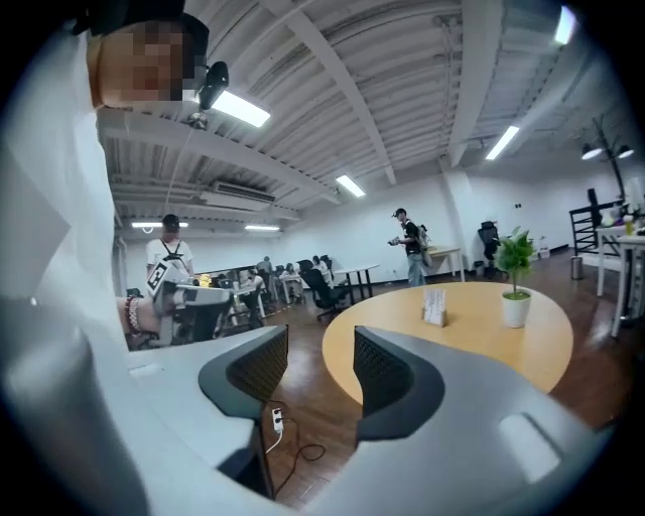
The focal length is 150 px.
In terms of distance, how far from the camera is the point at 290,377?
133.3cm

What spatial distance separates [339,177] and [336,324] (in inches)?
98.41

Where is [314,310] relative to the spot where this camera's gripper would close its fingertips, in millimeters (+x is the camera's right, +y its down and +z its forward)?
(-131, 1262, 3177)

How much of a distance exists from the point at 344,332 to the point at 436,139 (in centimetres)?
399.4

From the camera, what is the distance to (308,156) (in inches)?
104.47

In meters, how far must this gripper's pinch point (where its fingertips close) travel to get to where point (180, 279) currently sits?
0.34

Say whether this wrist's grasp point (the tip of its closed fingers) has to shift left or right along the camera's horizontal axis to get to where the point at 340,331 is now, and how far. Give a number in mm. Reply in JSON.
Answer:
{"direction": "right", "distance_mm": 93}

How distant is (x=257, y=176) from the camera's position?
2.89 m

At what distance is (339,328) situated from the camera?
0.67 meters

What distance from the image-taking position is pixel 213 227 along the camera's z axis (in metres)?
4.16

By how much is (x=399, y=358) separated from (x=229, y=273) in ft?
18.83

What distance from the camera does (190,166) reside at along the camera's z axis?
1904mm

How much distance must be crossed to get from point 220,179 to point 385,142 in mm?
3379

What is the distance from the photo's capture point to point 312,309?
3392mm

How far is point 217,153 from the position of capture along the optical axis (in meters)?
1.61

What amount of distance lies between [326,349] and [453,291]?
80.1cm

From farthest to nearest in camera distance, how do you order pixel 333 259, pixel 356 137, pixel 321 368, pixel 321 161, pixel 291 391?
pixel 333 259
pixel 321 161
pixel 356 137
pixel 321 368
pixel 291 391

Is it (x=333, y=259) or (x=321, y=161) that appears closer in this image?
(x=321, y=161)

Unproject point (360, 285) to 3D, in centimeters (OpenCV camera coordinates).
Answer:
(90.6, 76.7, 339.8)

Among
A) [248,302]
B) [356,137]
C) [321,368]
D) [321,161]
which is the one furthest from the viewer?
[248,302]

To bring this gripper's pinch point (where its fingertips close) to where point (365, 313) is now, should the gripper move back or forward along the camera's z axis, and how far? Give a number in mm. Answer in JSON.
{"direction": "forward", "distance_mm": 661}

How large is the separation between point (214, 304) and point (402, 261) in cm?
434.9

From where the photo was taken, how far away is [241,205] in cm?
324.5

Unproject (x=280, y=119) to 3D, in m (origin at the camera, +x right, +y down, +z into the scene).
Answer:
(-0.555, -1.833, 1.651)

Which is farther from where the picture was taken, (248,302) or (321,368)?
(248,302)

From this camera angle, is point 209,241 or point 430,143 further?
point 209,241

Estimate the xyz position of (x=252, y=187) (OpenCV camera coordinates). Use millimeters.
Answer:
(-1621, -1529, 3252)
